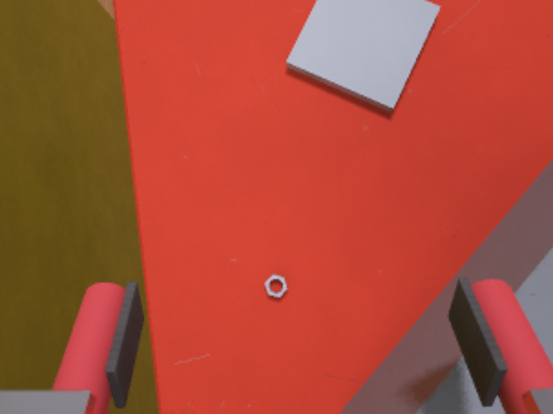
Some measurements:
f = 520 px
**Question:** What distance separates the nut at 281,279 from the camera (centimeters)?
**Answer:** The depth at the nut at 281,279 is 25.8 cm.

**Question:** Tell me the distance between the camera and the spot at 221,143. Report lengths in centimeters.
**Answer:** Along the camera's viewing axis, the spot at 221,143 is 26.8 cm out.

**Question:** Would you say the spot at 117,17 is behind the spot at 108,123, depth-wise, from the camera's view? Answer yes or no.
**Answer:** no

**Question:** Need depth of the tile at 362,37 from the camera. Report lengths in centimeters.
**Answer:** In this image, the depth of the tile at 362,37 is roughly 26.0 cm.

**Question:** distance from camera to the spot at 552,121 (centimeters)?
**Answer:** The spot at 552,121 is at a depth of 26.3 cm.

**Question:** Which object has the greater depth, the spot at 0,309 or the spot at 371,139?
**Answer:** Out of the spot at 0,309 and the spot at 371,139, the one further from the camera is the spot at 0,309.

